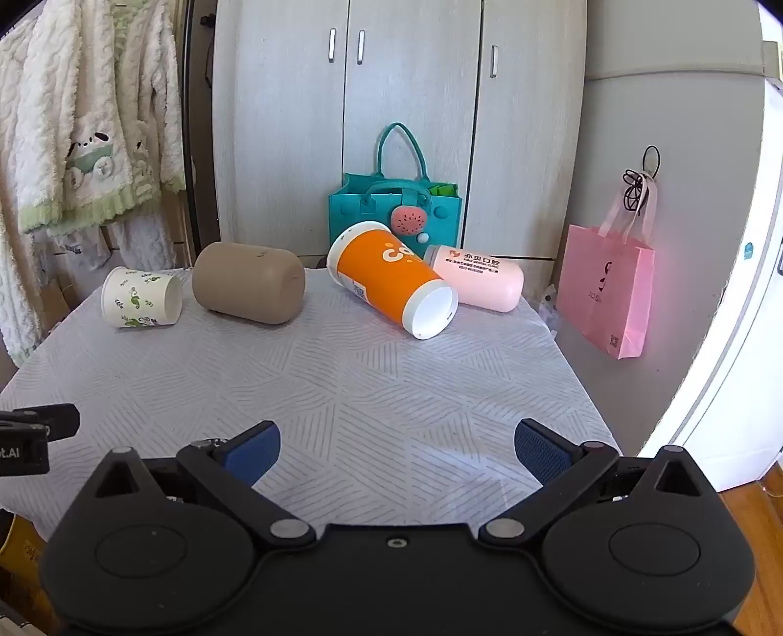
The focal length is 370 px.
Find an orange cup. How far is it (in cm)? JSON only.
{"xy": [368, 259], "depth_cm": 36.7}
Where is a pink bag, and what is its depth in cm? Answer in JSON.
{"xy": [605, 292], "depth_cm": 77.3}
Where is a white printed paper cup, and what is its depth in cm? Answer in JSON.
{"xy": [134, 299], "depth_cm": 30.8}
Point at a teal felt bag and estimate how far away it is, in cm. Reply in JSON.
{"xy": [365, 197], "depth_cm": 74.7}
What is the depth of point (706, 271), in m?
0.513
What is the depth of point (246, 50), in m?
0.655
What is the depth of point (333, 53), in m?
0.703
